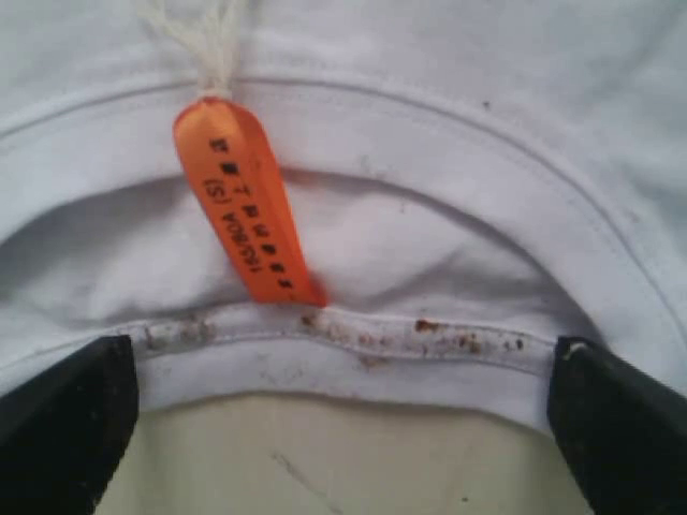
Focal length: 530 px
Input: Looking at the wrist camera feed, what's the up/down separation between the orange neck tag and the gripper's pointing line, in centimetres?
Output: up: 4.0 centimeters
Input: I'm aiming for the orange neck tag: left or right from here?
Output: left
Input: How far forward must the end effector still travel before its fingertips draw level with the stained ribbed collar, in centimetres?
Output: about 1.0 centimeters
